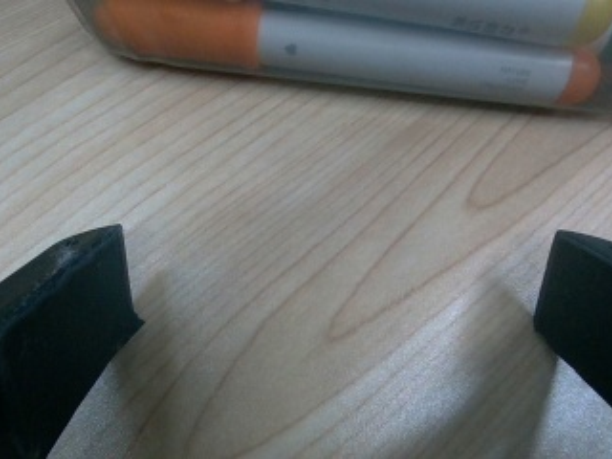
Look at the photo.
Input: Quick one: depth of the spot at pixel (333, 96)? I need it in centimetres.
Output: The spot at pixel (333, 96) sits about 12.6 centimetres away.
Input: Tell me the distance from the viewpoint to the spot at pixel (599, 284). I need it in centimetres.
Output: 7.0 centimetres or so.
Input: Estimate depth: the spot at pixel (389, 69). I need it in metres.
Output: 0.115 metres or so.
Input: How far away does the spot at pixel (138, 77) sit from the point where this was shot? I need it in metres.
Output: 0.127 metres.
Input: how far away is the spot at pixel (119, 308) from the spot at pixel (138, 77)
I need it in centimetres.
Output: 7.9 centimetres
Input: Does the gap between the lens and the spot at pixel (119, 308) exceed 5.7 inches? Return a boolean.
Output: False
